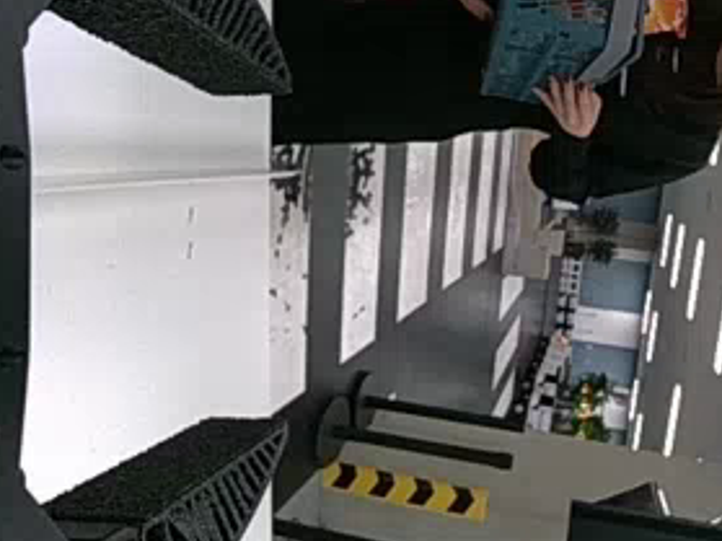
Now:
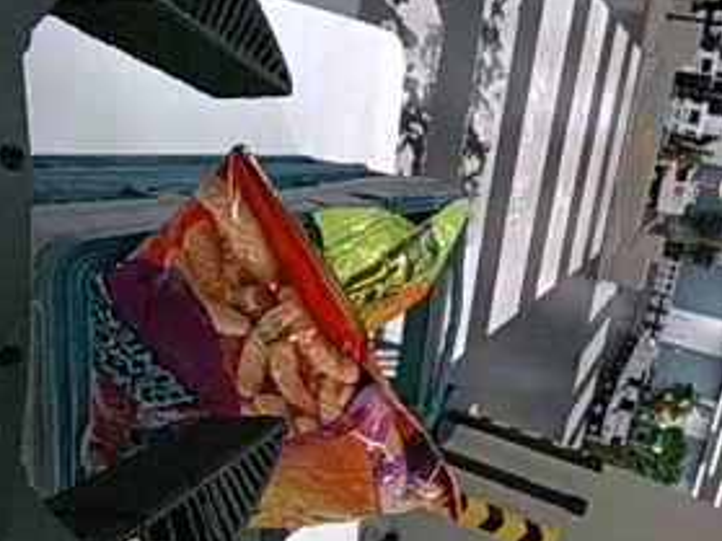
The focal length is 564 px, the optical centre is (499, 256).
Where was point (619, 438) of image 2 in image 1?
[543, 432]
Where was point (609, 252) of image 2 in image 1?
[511, 245]
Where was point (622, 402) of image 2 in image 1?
[541, 398]
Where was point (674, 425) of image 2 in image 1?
[593, 415]
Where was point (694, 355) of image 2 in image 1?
[605, 349]
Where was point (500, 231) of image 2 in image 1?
[399, 217]
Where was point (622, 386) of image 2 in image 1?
[539, 384]
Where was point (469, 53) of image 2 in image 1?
hidden
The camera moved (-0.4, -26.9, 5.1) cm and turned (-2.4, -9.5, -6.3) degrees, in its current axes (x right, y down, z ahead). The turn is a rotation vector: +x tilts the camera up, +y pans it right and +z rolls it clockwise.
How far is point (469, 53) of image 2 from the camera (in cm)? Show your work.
Same point in image 1: hidden, so can't triangulate
Depth by eye ≈ 233.6 cm
